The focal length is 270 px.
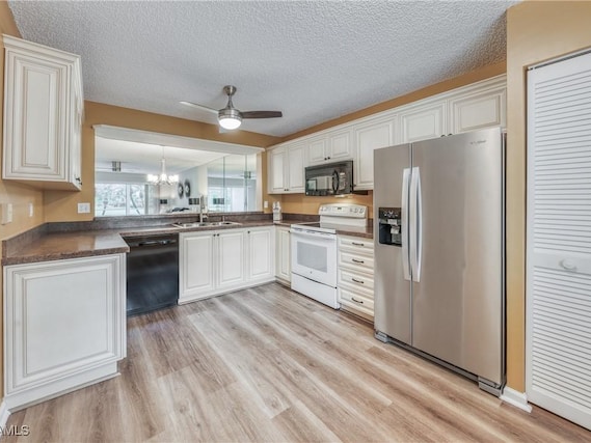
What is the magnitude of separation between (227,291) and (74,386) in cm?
195

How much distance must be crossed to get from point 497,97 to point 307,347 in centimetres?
259

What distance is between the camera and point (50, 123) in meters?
1.65

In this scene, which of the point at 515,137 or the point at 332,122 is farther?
the point at 332,122

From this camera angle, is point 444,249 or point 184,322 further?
point 184,322

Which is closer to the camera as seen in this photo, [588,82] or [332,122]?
[588,82]

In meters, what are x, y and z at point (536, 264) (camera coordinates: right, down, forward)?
(1.42, 0.25, 1.63)

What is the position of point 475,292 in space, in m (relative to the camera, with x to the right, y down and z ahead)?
(1.21, 0.48, 1.85)

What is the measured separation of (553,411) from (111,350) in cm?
283

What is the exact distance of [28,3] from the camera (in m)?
1.61

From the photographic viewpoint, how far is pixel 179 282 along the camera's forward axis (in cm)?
321

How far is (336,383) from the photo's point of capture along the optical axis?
186 centimetres

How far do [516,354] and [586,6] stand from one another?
77.5 inches

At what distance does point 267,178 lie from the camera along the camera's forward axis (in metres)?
4.67

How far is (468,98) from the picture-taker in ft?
7.72

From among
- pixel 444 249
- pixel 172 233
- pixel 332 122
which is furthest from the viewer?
pixel 332 122

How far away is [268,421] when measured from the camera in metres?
1.53

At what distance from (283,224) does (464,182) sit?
2.55 metres

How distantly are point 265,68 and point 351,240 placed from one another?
1879 mm

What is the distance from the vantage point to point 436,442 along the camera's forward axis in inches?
55.4

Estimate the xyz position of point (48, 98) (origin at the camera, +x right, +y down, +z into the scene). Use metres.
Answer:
(-1.54, -0.77, 1.64)

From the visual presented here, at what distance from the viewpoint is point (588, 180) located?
1.46 meters

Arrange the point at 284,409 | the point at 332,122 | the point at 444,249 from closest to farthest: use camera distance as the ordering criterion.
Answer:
1. the point at 284,409
2. the point at 444,249
3. the point at 332,122
